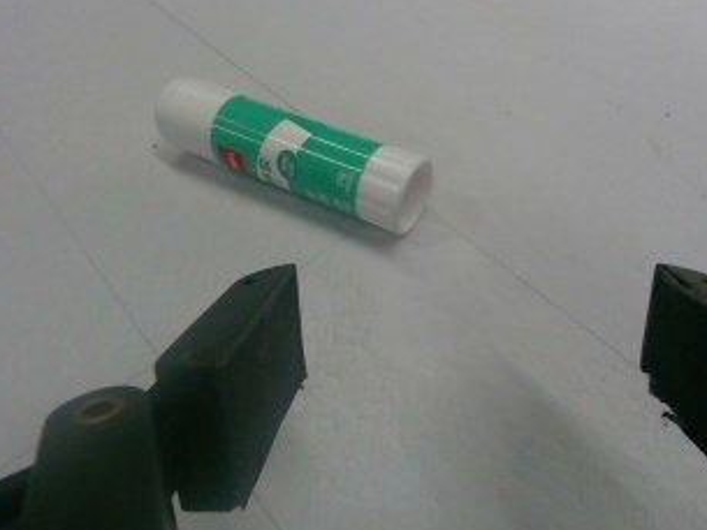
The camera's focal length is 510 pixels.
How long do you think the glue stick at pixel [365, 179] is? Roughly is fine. The longest visible dimension of the glue stick at pixel [365, 179] is 10 cm.
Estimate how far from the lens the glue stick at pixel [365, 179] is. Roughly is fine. In camera coordinates, the glue stick at pixel [365, 179] has a depth of 15 cm.
